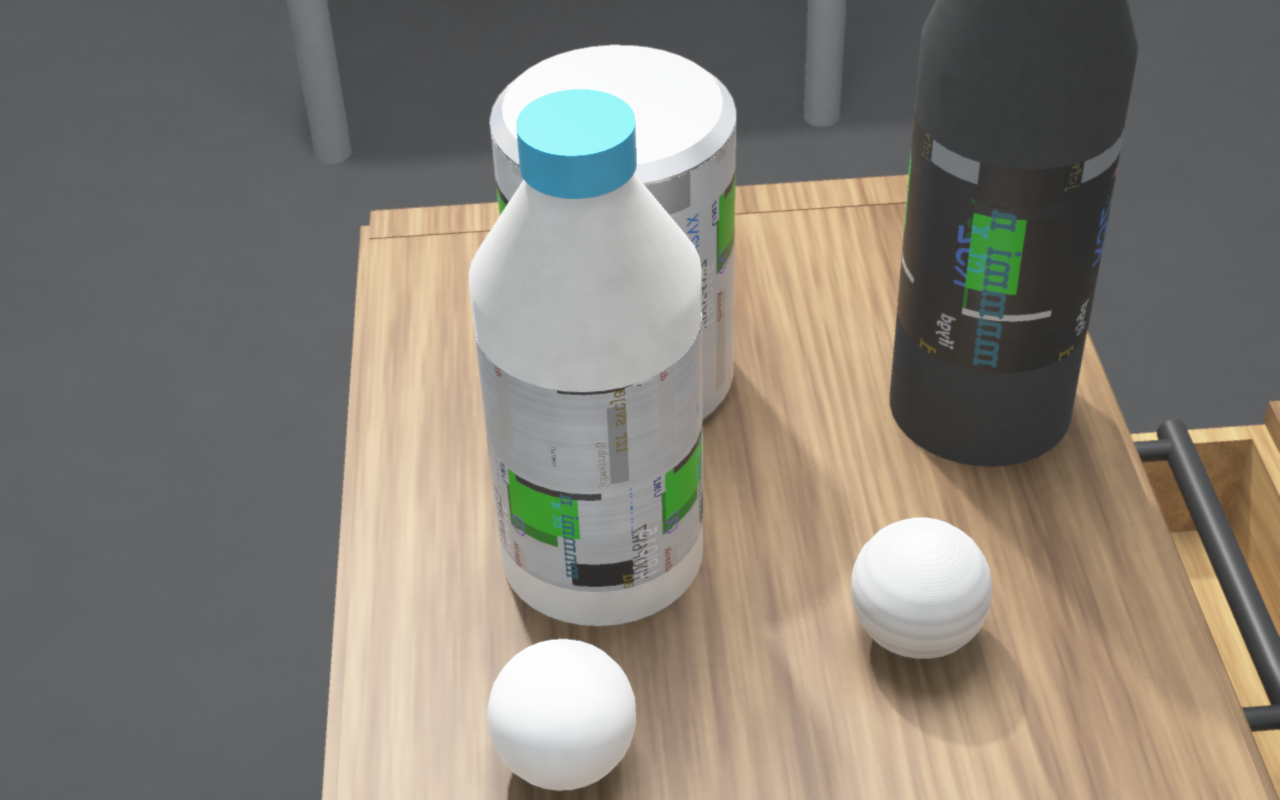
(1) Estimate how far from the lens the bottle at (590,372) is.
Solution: It's 46 cm away.
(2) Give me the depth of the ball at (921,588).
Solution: About 49 cm from the camera.
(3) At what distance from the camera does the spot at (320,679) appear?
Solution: It's roughly 99 cm from the lens.
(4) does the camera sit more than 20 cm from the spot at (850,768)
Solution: Yes.
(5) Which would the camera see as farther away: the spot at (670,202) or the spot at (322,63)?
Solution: The spot at (322,63) lies farther out.
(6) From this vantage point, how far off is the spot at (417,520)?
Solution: Roughly 56 cm.
